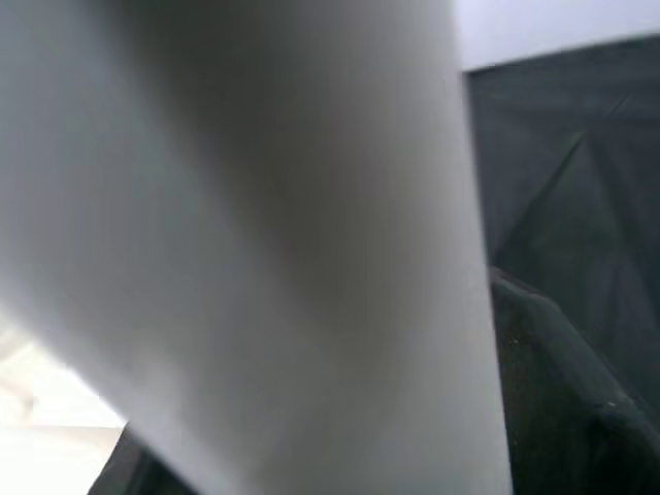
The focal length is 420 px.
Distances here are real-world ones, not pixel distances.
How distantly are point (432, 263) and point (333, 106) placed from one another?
0.03m

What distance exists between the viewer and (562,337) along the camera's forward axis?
6.8 centimetres

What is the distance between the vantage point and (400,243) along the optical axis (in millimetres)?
70

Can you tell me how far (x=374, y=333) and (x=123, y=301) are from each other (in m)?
0.04

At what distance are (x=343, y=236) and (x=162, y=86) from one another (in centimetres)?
4.6

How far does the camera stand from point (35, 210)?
6.5 centimetres

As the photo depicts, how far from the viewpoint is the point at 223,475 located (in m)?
0.07

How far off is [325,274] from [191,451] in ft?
0.12

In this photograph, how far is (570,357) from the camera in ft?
0.21

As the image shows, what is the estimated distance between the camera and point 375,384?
6.9cm

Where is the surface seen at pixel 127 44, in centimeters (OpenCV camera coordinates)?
(-4.1, -4.0, 8.5)

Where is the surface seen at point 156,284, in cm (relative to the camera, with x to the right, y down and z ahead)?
(-2.8, 0.7, 6.6)

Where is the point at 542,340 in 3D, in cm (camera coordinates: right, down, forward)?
(3.4, 1.6, 6.7)

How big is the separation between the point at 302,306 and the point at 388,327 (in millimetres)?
14

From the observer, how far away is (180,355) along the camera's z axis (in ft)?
0.22

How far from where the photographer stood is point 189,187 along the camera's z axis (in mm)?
51

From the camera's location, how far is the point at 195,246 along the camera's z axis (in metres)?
0.07

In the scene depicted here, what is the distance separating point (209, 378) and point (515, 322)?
53mm
